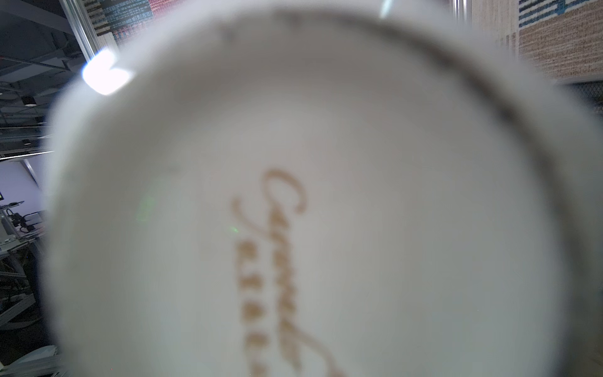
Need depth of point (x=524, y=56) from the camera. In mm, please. 476 millimetres
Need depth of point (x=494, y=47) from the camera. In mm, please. 538 millimetres
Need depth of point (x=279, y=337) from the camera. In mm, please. 64 millimetres
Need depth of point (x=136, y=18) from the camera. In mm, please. 597 millimetres
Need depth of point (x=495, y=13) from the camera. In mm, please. 515 millimetres
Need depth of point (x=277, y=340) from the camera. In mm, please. 64 millimetres
